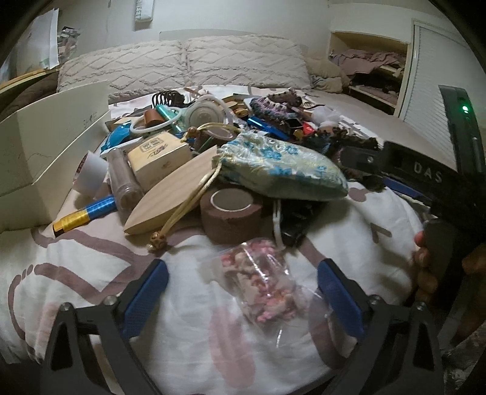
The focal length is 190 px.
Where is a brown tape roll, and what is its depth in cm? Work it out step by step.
Location: (230, 210)
Edges: (201, 214), (261, 214)
Apparent span = 261 − 201 = 60 px
True span ≈ 3.9 cm
Distance = focal length × true span / apparent span = 190 × 3.9 / 60 = 12.3 cm
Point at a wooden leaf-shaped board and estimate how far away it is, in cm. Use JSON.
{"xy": [152, 211], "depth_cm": 12.0}
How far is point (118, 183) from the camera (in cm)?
13.3
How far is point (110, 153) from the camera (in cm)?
17.4
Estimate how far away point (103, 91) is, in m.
0.234
